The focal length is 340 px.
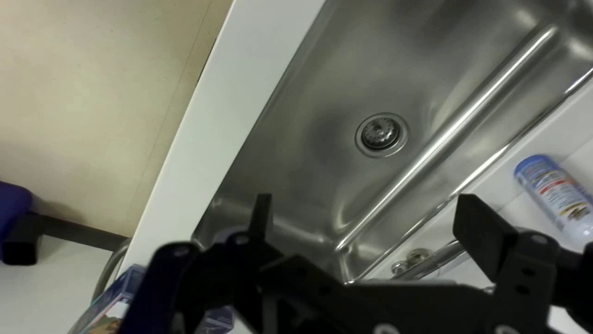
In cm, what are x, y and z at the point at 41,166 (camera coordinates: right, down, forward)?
(-124.6, -0.6, 164.7)

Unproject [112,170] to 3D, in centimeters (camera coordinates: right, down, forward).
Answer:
(-92.7, 1.4, 169.0)

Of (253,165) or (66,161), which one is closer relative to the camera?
(253,165)

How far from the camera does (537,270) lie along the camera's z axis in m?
0.091

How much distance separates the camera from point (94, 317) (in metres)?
0.732

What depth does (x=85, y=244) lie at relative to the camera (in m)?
1.787

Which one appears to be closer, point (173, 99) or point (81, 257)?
point (173, 99)

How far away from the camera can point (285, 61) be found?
1.634 feet

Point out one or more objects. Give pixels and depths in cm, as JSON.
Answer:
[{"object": "nozzle", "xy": [432, 261], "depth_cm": 74.4}]

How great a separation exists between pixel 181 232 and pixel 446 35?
24.17 inches

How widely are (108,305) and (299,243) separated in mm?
445

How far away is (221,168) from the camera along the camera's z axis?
58.5 cm

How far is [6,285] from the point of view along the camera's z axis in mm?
1474

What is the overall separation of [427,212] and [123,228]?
5.817ft

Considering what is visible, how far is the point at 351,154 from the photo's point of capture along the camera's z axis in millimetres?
754

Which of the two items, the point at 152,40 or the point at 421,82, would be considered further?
the point at 152,40

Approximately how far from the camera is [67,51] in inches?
52.55

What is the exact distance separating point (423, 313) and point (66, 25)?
1607 mm
